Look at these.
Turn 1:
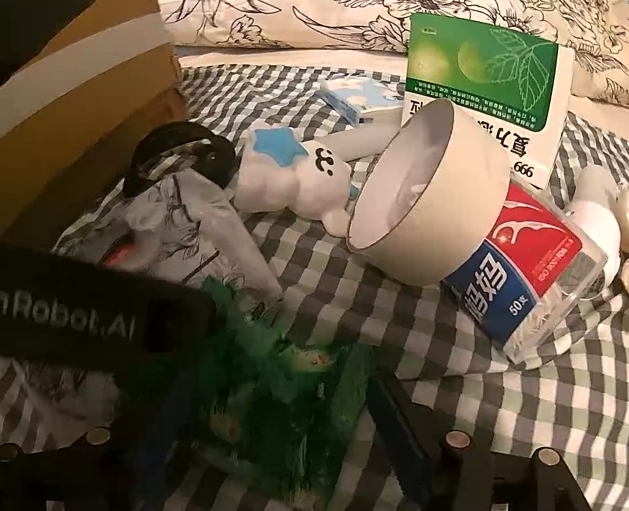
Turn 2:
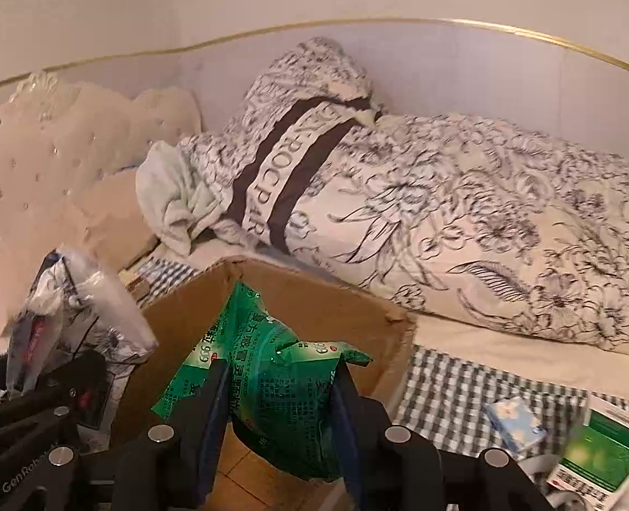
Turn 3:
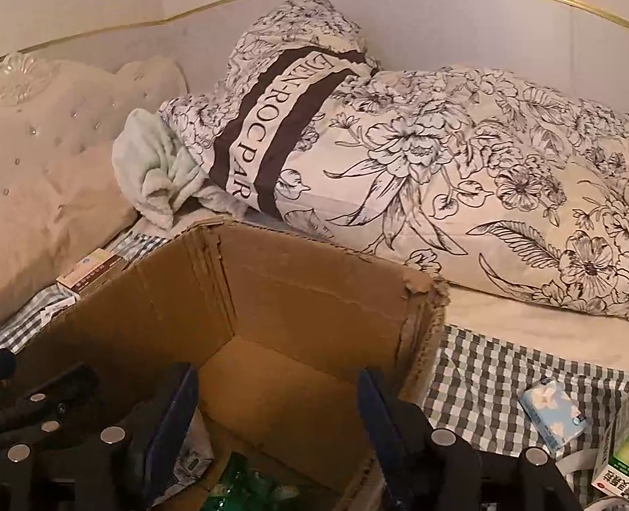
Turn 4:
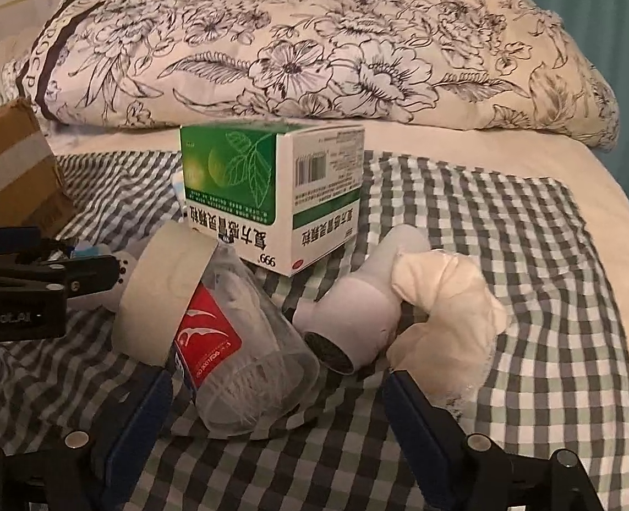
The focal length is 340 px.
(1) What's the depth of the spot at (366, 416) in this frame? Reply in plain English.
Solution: About 0.156 m.
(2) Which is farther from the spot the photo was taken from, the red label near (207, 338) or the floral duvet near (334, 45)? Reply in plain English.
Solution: The floral duvet is more distant.
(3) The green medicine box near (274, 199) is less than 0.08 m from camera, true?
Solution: no
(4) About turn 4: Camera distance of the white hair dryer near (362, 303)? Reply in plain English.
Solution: About 0.174 m.
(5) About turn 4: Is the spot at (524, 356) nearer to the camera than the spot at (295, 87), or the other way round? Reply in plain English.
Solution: The spot at (524, 356), I think.
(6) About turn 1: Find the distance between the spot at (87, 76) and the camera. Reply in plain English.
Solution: The camera is 0.169 m from the spot at (87, 76).
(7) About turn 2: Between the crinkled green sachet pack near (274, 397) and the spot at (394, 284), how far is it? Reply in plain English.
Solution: That's roughly 0.423 m.
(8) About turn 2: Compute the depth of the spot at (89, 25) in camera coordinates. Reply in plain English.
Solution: The spot at (89, 25) sits about 1.026 m away.
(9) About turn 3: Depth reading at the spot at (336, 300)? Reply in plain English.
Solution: About 0.269 m from the camera.
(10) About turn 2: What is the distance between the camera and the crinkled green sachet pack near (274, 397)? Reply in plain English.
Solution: Somewhere near 0.106 m.
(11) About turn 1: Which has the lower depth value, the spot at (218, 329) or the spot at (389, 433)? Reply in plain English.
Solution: I'd say the spot at (389, 433).
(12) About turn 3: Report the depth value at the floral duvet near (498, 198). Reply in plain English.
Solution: Somewhere near 0.384 m.
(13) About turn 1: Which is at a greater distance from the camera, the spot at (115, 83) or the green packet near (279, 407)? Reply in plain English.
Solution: The more distant is the spot at (115, 83).
